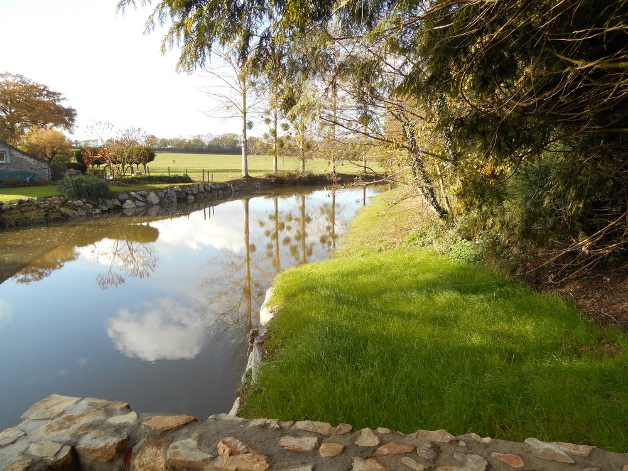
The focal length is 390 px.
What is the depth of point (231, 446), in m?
2.22
